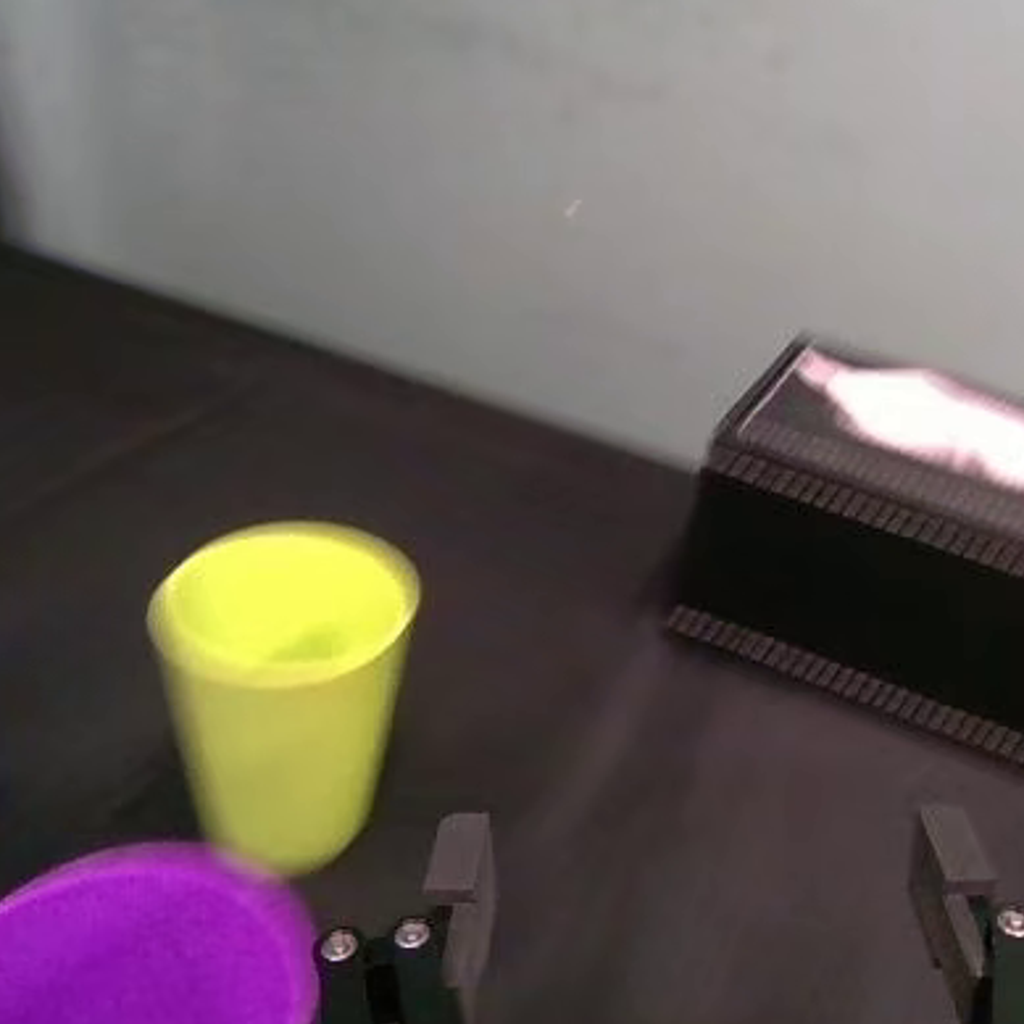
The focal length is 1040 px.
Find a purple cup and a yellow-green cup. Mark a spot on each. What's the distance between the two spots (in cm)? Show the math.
Purple cup: at (85, 993), depth ≈ 20.1 cm
Yellow-green cup: at (282, 677), depth ≈ 24.6 cm
Difference in the image plane ≈ 6.0 cm
Depth difference = 24.6 - 20.1 = 4.5 cm
Straight-line distance = √(difference in the image plane² + depth difference²) = √(6.0² + 4.5²) = 7.5 cm
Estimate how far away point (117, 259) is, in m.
0.990
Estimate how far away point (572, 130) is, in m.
0.777
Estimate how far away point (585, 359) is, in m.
0.854
